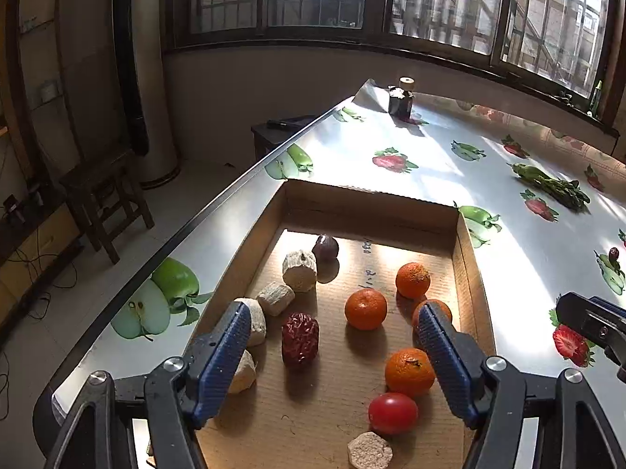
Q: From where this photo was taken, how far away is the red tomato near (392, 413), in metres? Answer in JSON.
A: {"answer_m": 0.147}
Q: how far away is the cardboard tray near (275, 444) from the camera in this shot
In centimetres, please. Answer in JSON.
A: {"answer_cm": 14.7}
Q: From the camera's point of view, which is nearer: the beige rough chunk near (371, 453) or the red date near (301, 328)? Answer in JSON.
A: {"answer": "beige rough chunk"}
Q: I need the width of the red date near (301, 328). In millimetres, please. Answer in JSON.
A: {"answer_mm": 25}
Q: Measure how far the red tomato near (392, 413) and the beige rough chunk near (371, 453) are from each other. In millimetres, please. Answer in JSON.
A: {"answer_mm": 30}
